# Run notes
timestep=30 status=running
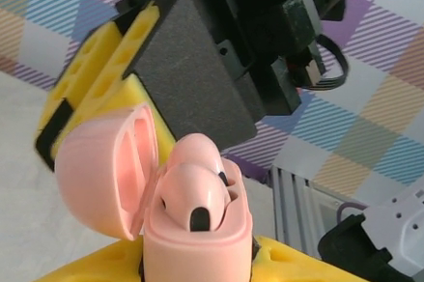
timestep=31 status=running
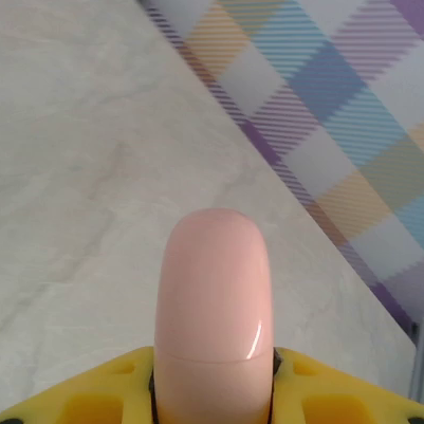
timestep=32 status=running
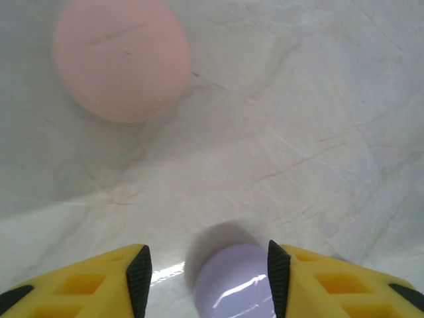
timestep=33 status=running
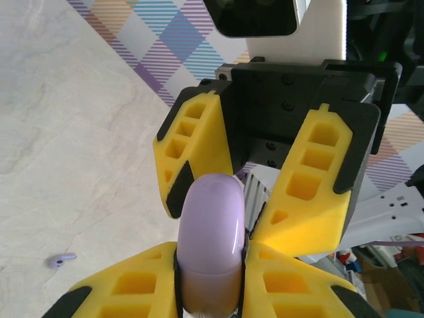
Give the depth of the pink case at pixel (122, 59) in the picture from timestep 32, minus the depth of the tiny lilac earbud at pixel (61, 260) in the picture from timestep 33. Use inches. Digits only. -8.3
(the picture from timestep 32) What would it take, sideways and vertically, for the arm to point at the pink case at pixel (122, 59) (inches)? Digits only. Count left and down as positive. +1.5, -2.5
